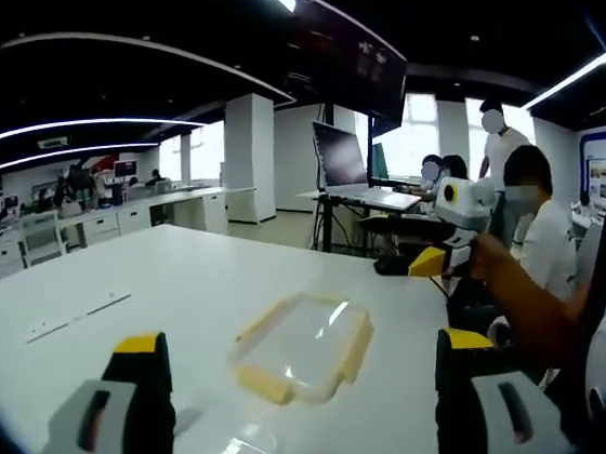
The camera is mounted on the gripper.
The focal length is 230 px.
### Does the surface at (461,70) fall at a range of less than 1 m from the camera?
no

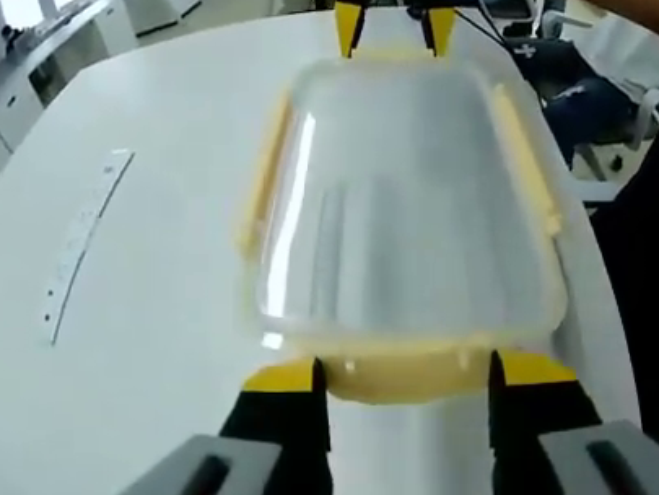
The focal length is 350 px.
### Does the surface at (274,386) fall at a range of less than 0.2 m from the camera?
yes

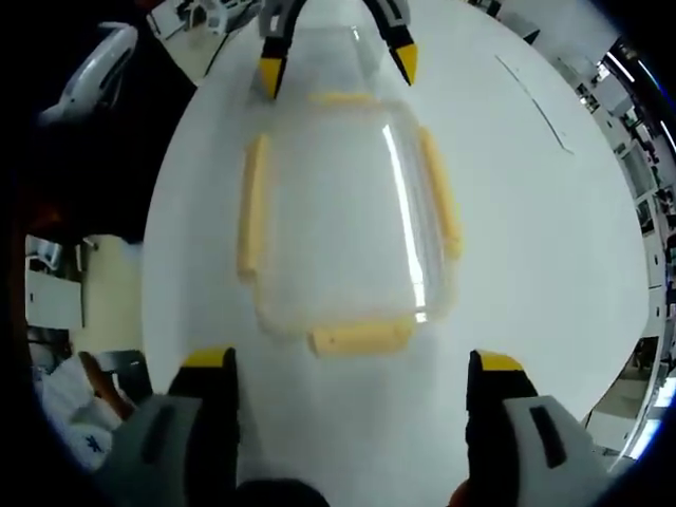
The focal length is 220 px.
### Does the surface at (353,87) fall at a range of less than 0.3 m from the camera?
yes

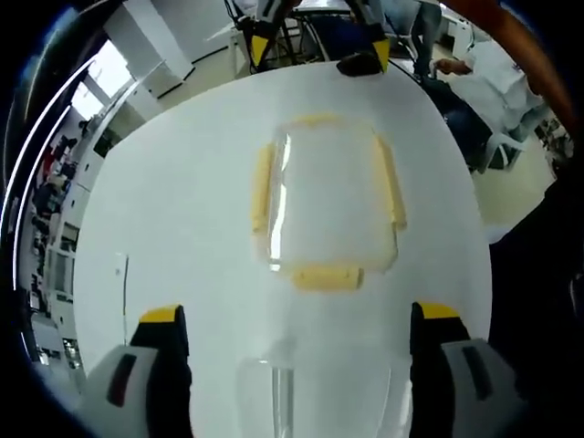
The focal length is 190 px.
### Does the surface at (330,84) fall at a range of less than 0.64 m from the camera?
yes

